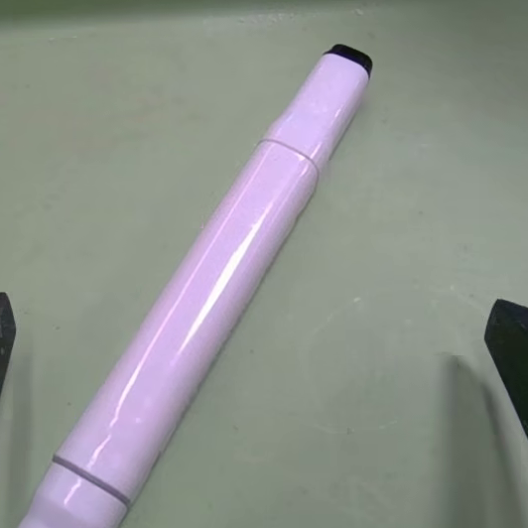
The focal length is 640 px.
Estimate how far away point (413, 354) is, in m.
0.137
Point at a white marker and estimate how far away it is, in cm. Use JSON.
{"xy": [117, 439], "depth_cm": 11.2}
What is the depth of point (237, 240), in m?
0.130
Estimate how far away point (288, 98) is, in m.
0.164
